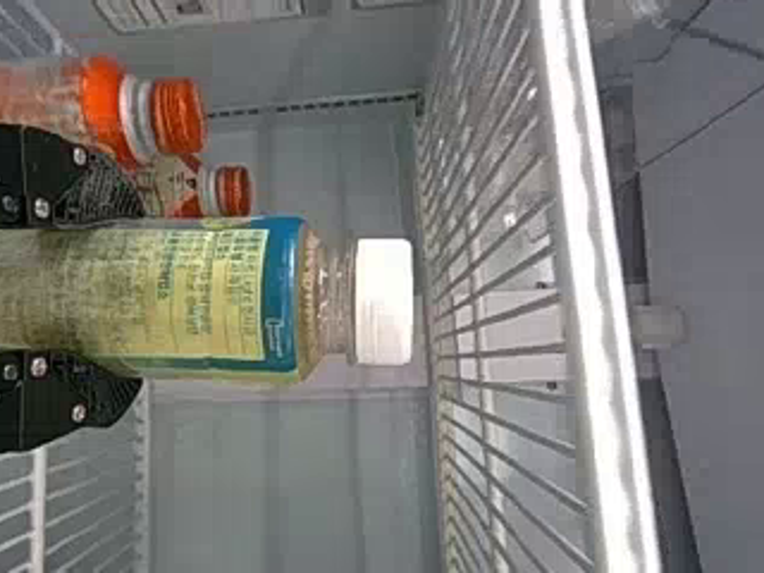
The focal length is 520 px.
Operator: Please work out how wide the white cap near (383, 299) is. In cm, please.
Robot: 1.8 cm.
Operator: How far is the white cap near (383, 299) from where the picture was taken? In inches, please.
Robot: 6.0 in.
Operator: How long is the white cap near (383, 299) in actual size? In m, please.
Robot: 0.038 m.
